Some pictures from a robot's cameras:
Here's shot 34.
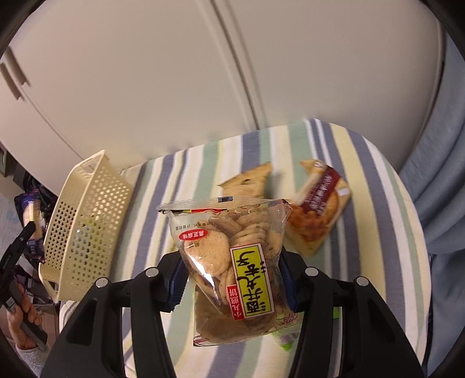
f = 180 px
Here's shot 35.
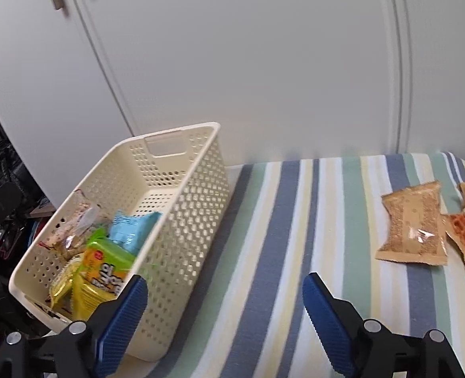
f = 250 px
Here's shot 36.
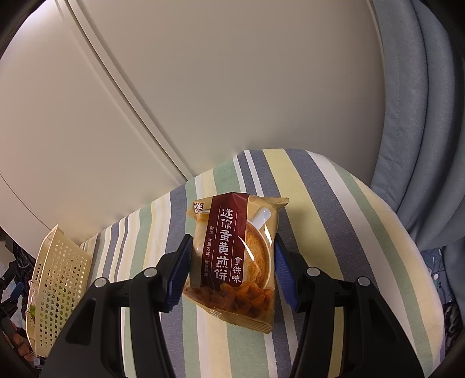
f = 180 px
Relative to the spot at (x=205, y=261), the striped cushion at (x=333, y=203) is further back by 55 mm.
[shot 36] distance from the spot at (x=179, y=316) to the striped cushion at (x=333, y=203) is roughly 200 mm
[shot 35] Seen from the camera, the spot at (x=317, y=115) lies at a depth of 344 mm.
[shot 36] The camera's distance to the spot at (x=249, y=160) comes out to 260 mm.
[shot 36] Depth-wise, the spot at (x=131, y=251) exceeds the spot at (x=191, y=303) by 91 mm.
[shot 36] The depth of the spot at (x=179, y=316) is 151 mm.
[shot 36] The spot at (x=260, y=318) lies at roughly 85 mm from the camera.
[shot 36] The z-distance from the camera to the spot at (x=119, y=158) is 243 mm.
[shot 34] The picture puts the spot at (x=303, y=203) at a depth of 187 mm.
